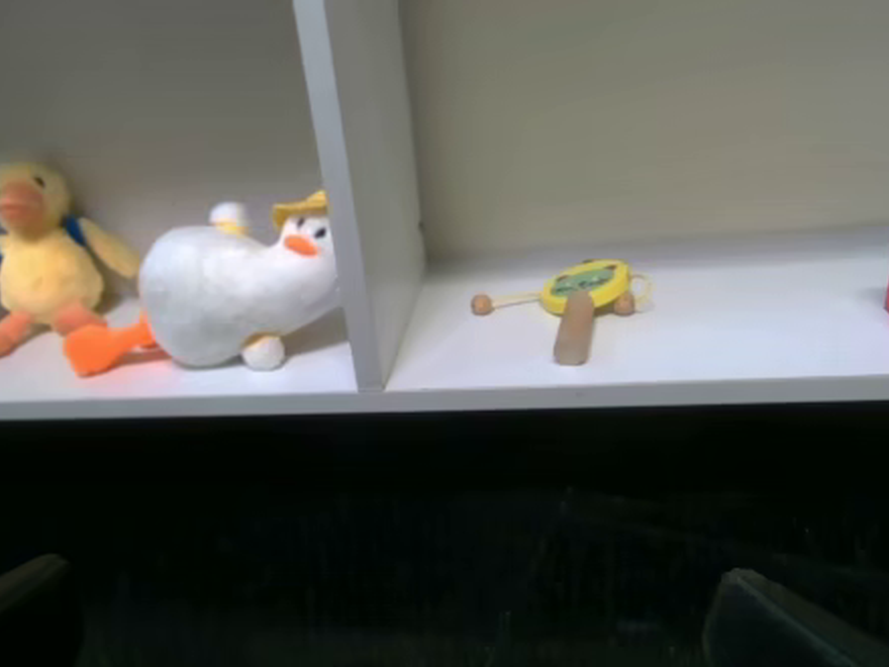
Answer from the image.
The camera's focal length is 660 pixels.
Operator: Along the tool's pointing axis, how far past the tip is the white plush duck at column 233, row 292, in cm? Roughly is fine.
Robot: approx. 24 cm
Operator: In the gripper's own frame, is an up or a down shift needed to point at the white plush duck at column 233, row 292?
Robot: down
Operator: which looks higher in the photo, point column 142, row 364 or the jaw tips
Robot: point column 142, row 364
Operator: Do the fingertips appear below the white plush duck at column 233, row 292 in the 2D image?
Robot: yes
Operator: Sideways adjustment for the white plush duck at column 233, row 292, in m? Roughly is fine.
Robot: left by 0.09 m
